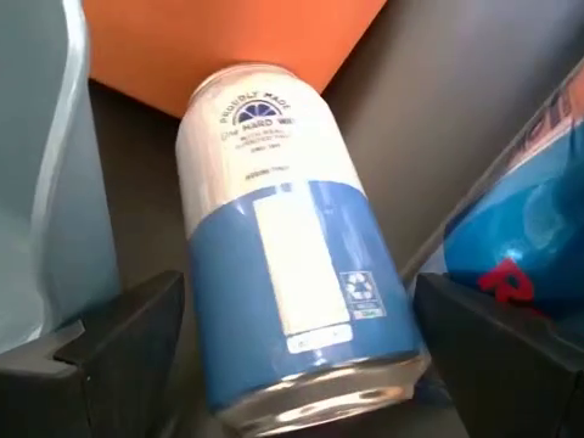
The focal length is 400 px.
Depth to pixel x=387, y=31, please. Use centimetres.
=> 26.1 centimetres from the camera.
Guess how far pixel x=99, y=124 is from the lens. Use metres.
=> Somewhere near 0.191 metres.
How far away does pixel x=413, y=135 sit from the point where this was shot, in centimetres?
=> It's roughly 21.4 centimetres from the lens.
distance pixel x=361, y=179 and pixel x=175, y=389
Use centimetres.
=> Roughly 12.4 centimetres in a straight line.
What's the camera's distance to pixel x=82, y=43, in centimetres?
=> The camera is 7.1 centimetres from pixel x=82, y=43.
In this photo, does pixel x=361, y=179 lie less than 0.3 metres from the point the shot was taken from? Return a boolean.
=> true
